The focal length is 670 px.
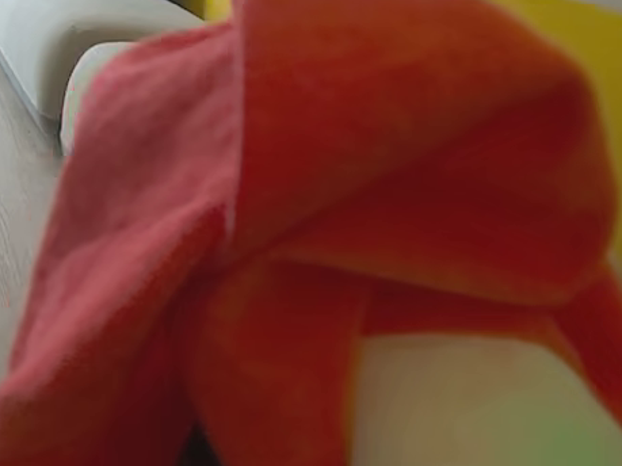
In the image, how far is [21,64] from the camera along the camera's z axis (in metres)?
1.699

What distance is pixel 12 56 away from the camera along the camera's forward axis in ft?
5.892

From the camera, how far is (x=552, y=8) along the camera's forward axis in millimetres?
1125

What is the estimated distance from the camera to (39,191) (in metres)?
1.405

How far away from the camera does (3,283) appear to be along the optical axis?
1.077 m
